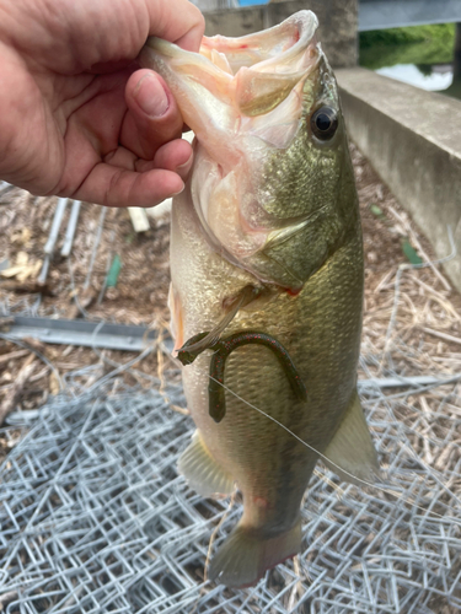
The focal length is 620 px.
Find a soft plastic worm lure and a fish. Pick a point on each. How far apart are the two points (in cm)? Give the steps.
Soft plastic worm lure: pixel (221, 361), depth ≈ 36.1 cm
Fish: pixel (268, 285), depth ≈ 36.7 cm
Gap across the image ≈ 5.3 cm
Depth gap = 36.7 − 36.1 = 0.6 cm
Straight-line distance = √(gap across the image² + depth gap²) = √(5.3² + 0.6²) = 5.3 cm
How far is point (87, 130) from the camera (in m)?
0.408
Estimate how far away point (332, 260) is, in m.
0.374
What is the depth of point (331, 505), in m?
0.546
